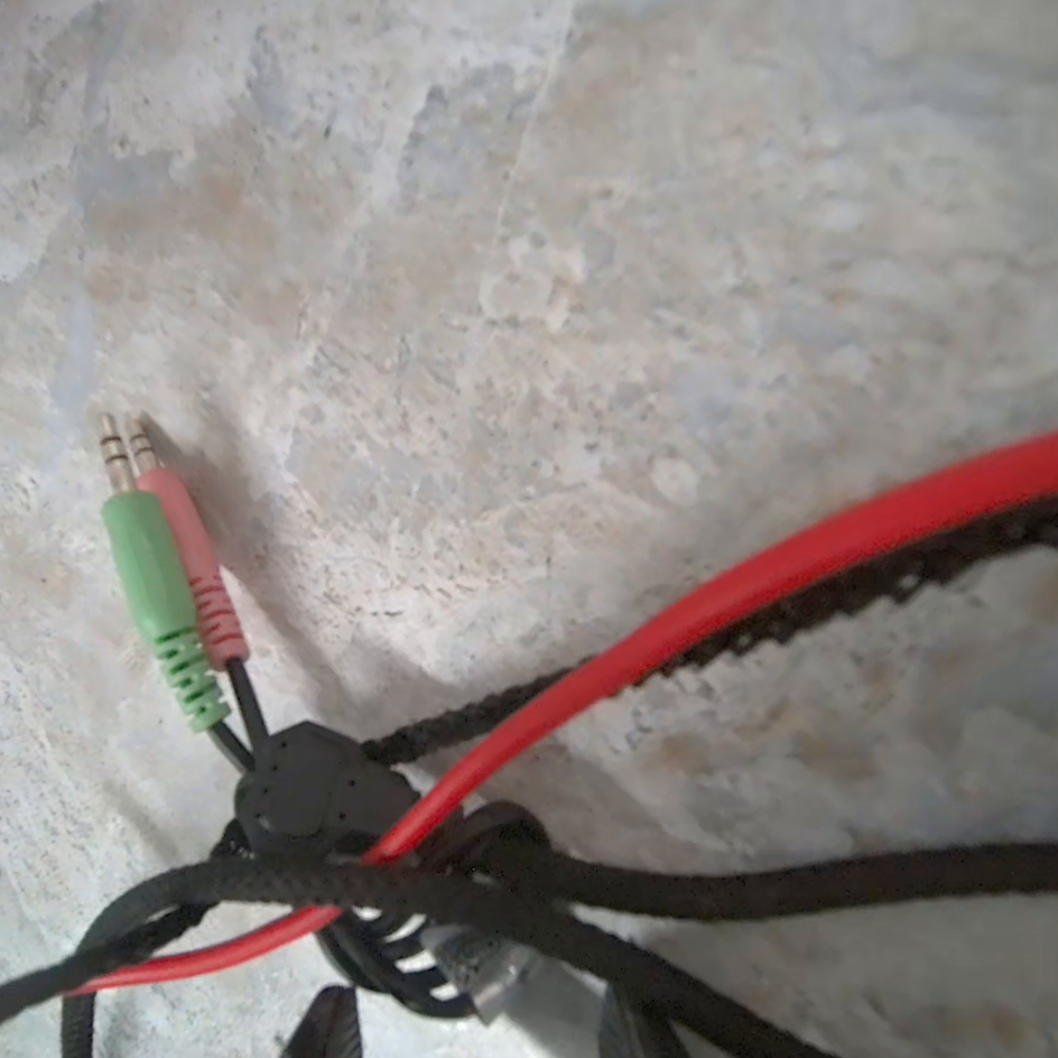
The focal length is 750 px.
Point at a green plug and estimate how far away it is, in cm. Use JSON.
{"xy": [147, 557], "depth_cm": 11.5}
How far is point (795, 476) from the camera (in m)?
0.09
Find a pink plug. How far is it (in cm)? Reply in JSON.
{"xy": [161, 482], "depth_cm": 12.2}
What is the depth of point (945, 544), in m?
0.08
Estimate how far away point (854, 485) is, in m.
0.08
